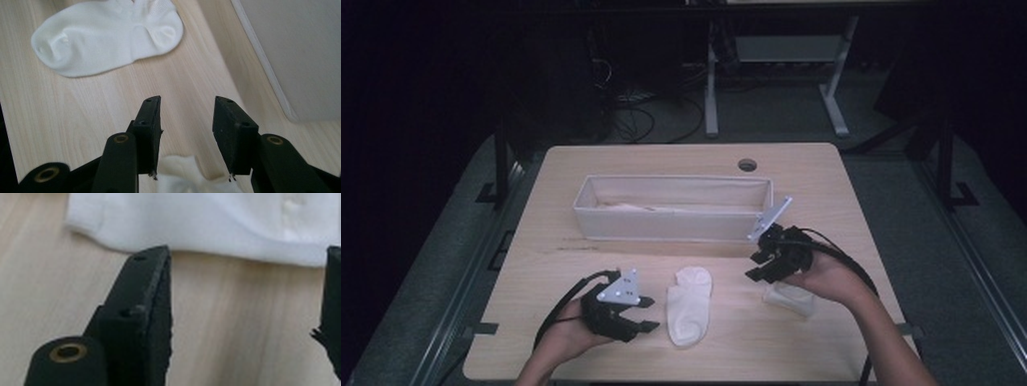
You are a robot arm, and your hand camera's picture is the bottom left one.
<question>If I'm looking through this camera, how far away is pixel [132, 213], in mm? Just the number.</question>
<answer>168</answer>
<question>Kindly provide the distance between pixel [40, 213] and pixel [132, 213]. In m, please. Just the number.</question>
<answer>0.038</answer>
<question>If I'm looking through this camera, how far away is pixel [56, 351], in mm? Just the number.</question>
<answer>72</answer>
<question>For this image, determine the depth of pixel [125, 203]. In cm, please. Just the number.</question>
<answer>17.0</answer>
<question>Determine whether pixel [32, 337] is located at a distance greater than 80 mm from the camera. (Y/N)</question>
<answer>Y</answer>
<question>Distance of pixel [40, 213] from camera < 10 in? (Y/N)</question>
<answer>Y</answer>
